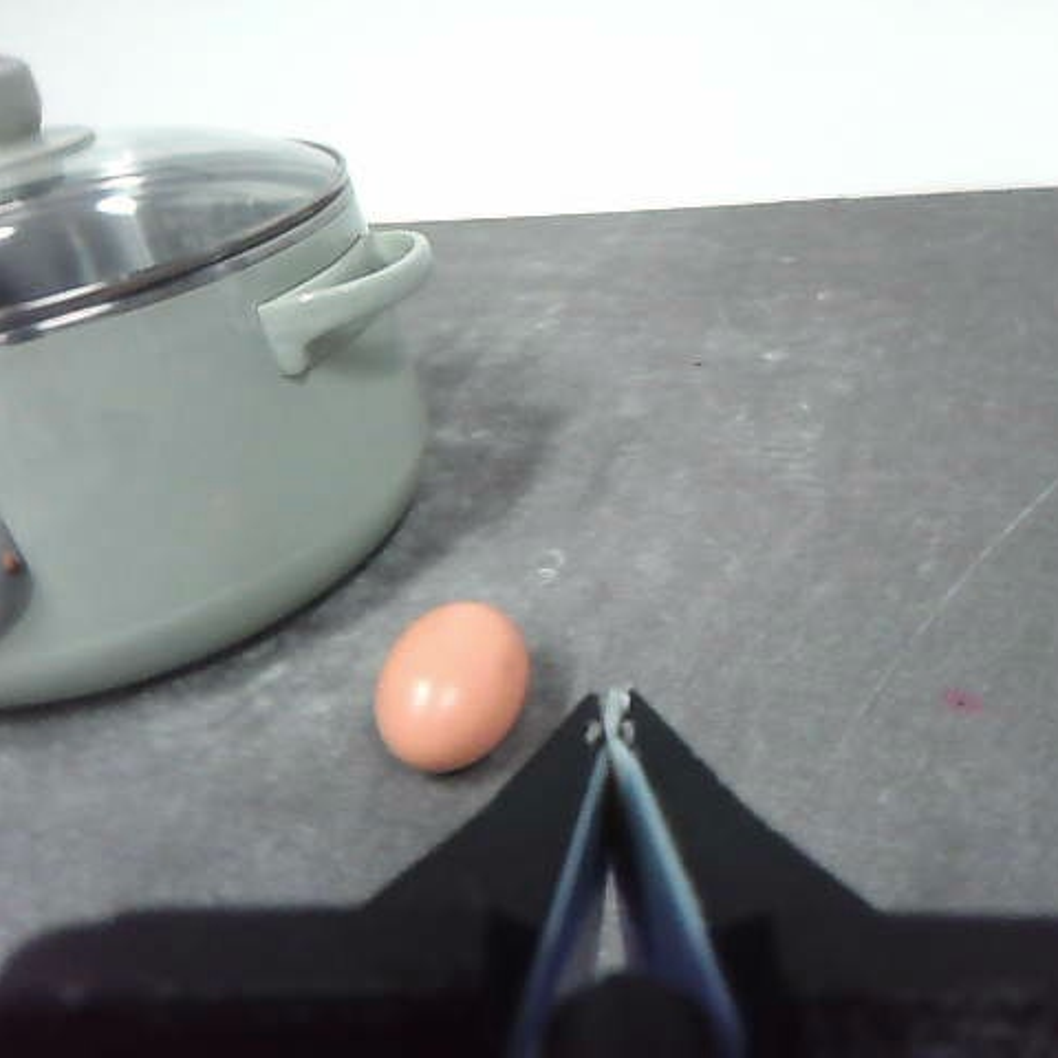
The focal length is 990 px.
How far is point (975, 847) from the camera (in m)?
0.253
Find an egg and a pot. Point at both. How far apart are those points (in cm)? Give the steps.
Egg: pixel (452, 686), depth ≈ 28.4 cm
Pot: pixel (135, 463), depth ≈ 29.8 cm
Gap in the image plane ≈ 11.6 cm
Depth gap = 29.8 − 28.4 = 1.4 cm
Total distance = √(gap in the image plane² + depth gap²) = √(11.6² + 1.4²) = 11.7 cm
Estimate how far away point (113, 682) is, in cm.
32.9
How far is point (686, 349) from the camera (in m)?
0.542
